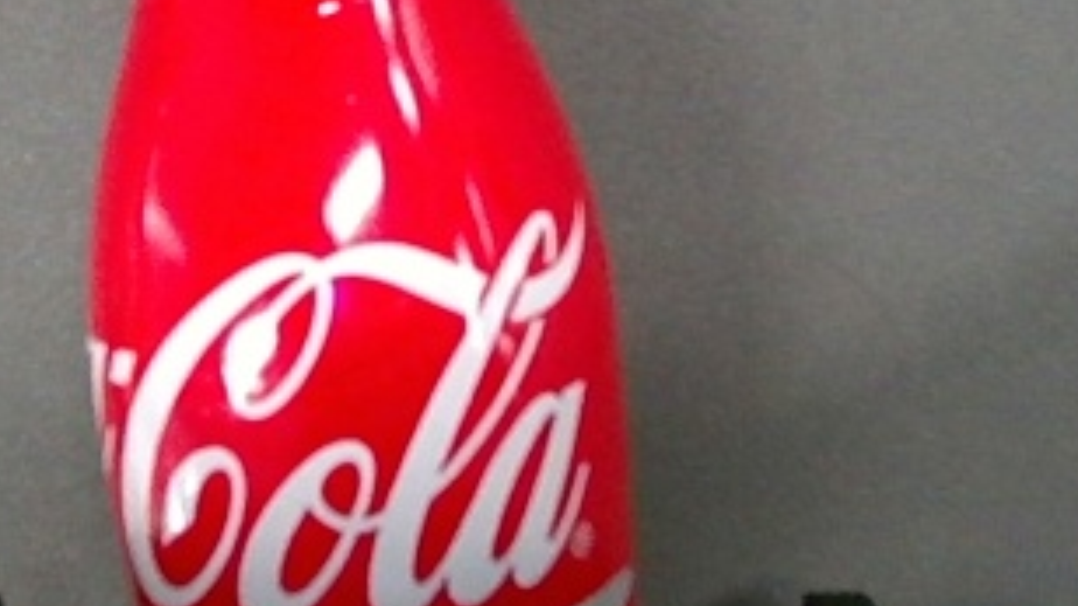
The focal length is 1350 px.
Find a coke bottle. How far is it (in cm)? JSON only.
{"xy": [355, 331], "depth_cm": 11.1}
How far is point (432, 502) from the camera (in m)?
0.112
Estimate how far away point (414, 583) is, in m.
0.113
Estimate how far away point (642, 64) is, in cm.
15.7
